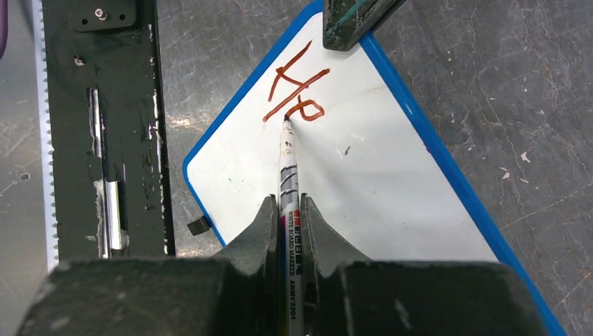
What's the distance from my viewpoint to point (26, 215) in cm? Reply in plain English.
The range from the camera to point (26, 215) is 31.0 centimetres.
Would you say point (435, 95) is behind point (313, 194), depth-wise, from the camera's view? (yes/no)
Yes
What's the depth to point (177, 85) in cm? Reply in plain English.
Point (177, 85) appears at a camera distance of 31.0 centimetres.
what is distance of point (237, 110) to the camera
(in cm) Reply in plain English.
Point (237, 110) appears at a camera distance of 20.7 centimetres.
